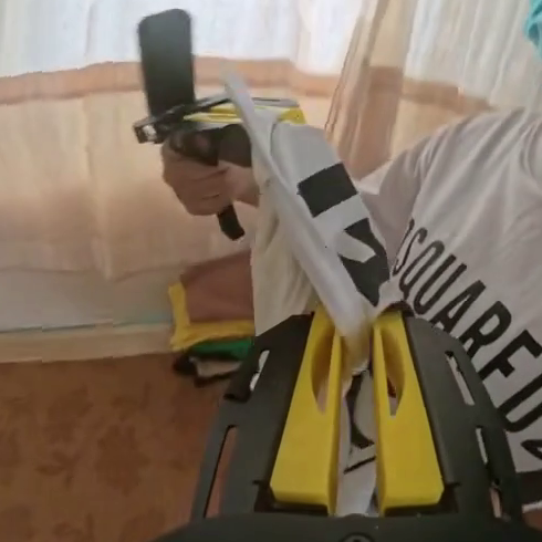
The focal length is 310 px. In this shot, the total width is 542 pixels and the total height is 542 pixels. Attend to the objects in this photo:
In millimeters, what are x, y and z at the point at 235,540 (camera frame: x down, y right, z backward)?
(48, -10, -45)

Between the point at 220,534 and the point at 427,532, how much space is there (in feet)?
0.13

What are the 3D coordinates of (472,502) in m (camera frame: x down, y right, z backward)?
(0.049, 0.039, -0.044)

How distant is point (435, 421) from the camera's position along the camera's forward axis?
0.07 metres

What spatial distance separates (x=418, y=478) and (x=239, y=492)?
41 millimetres

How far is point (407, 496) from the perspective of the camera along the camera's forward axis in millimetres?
51

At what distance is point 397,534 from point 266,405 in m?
0.05

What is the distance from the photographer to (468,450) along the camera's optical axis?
0.181 ft

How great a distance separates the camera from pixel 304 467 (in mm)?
63

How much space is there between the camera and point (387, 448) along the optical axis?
6.3 cm

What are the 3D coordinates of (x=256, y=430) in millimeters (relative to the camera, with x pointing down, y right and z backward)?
(40, -6, -74)

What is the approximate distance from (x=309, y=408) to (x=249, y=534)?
0.04 meters

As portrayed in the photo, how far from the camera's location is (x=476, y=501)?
44 mm

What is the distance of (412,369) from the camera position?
83 millimetres

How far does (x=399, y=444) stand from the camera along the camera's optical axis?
63 millimetres

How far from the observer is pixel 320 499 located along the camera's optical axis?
0.06 metres
